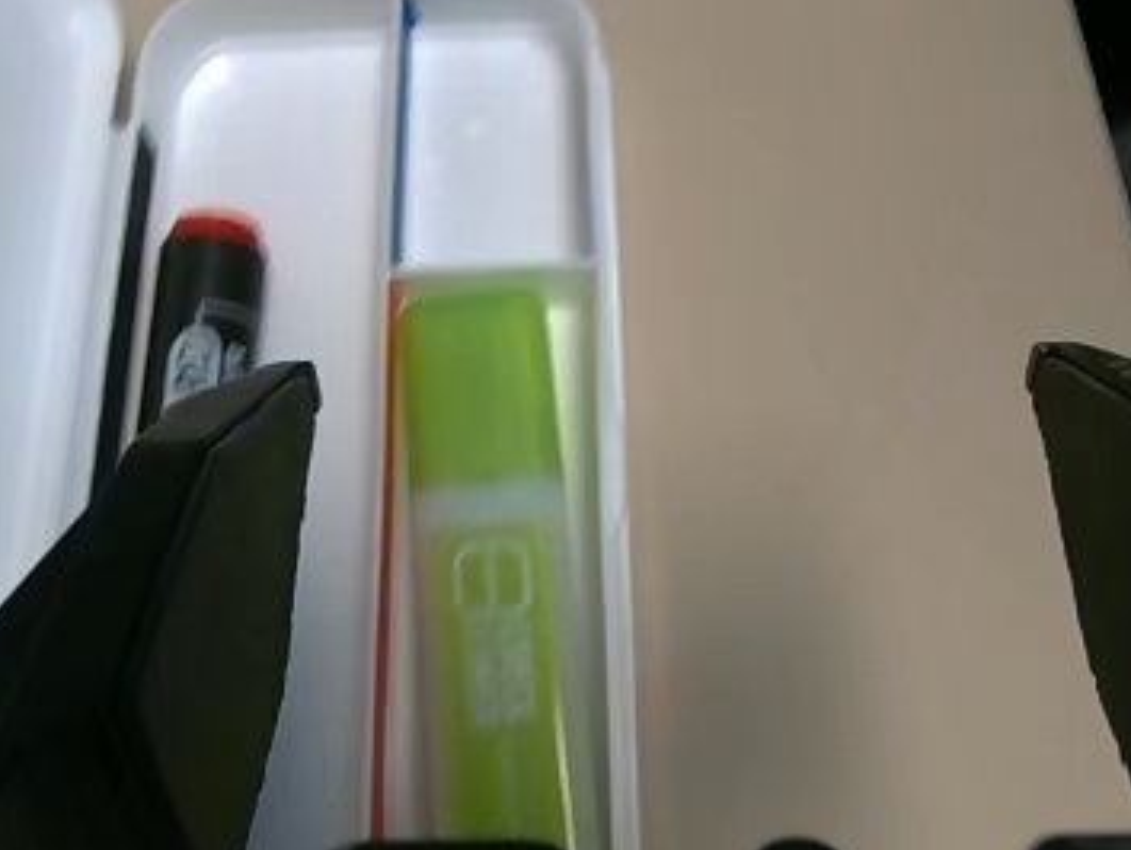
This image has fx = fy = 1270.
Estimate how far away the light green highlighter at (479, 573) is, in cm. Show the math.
Real size ≈ 2.4 cm
Endpoints: (417, 577), (570, 568)
Size in pixels = sqrt((570 - 417)^2 + (577 - 568)^2) = 153 px
Distance from the camera = focal length * real size / size in pixels = 1270 * 2.4 / 153 = 19.9 cm
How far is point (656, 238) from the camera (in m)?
0.23
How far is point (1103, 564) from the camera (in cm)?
10.8
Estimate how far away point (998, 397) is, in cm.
21.5
